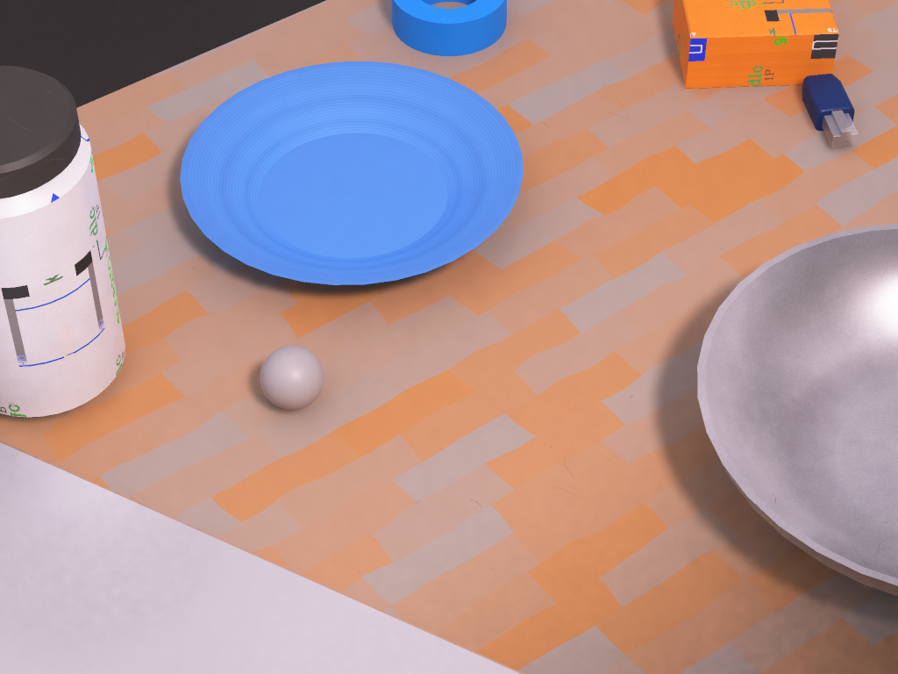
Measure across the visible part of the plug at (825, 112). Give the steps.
Physical span ~ 1.9 cm
Opposite edges: (811, 119), (850, 102)
Apparent span = sqrt((850 - 811)**2 + (119 - 102)**2) = 43 px
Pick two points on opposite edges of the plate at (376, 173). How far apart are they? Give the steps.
Physical span ~ 14.7 cm
Opposite edges: (181, 173), (523, 173)
Apparent span = 523 - 181 = 342 px
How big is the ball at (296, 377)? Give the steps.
Physical span ~ 2.5 cm
Opposite edges: (260, 377), (324, 377)
Apparent span = 324 - 260 = 64 px
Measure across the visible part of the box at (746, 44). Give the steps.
Physical span ~ 7.3 cm
Opposite edges: (677, 44), (837, 44)
Apparent span = 837 - 677 = 160 px
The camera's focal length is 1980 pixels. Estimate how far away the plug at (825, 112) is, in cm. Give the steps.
Depth = focal length * physical span / apparent span = 1980 * 1.9 / 43 = 87.5 cm
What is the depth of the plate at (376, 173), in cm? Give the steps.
Depth = focal length * physical span / apparent span = 1980 * 14.7 / 342 = 85.1 cm
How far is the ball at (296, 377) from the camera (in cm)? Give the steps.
Depth = focal length * physical span / apparent span = 1980 * 2.5 / 64 = 77.3 cm
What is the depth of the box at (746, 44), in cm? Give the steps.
Depth = focal length * physical span / apparent span = 1980 * 7.3 / 160 = 90.3 cm
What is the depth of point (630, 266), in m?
0.84
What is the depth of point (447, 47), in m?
0.94
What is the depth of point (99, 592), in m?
0.70
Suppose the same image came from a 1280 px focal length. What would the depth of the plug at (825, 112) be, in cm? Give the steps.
Depth = focal length * physical span / apparent span = 1280 * 1.9 / 43 = 56.6 cm
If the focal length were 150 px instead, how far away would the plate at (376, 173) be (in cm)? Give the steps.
Depth = focal length * physical span / apparent span = 150 * 14.7 / 342 = 6.4 cm
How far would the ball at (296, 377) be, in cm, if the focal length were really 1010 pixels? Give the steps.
Depth = focal length * physical span / apparent span = 1010 * 2.5 / 64 = 39.5 cm
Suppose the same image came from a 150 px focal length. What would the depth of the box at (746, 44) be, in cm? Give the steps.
Depth = focal length * physical span / apparent span = 150 * 7.3 / 160 = 6.8 cm
